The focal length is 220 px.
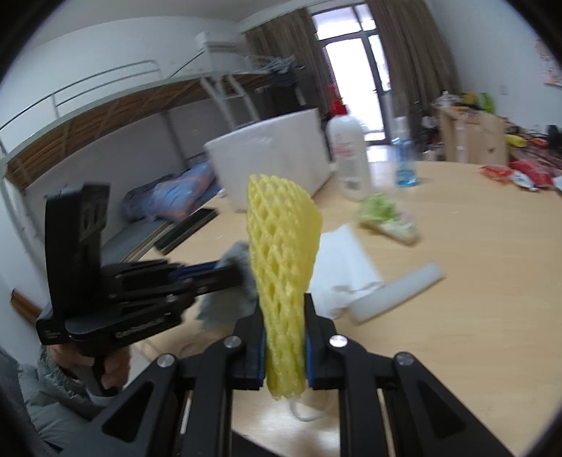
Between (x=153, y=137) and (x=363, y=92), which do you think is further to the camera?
(x=363, y=92)

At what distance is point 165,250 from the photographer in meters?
0.41

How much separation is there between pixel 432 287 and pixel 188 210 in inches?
58.34

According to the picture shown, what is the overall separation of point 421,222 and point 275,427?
0.31m

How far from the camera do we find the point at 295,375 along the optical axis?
68 mm

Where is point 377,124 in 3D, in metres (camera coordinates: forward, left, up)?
(3.232, -1.622, 1.807)

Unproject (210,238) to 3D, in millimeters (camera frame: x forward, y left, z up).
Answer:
(419, 139, -18)

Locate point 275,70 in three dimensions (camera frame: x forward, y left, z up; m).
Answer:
(2.391, 0.083, 2.091)

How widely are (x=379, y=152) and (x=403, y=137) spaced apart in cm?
312.9

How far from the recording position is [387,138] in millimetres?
3228

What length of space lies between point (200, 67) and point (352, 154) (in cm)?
341.1

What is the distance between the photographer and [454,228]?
9.40 inches

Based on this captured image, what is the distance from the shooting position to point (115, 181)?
70.53 inches

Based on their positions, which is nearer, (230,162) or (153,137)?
(230,162)

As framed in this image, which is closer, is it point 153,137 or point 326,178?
point 326,178

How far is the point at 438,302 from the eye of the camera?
0.542 feet

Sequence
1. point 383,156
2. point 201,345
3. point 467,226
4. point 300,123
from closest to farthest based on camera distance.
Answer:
point 201,345 < point 467,226 < point 300,123 < point 383,156

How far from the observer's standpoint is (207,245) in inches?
15.63

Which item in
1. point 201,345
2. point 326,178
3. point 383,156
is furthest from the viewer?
point 383,156

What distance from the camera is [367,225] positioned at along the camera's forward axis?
30.6 cm

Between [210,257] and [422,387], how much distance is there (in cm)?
35.2

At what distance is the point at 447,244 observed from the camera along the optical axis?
0.22 meters

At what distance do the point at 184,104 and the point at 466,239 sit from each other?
122.69 inches
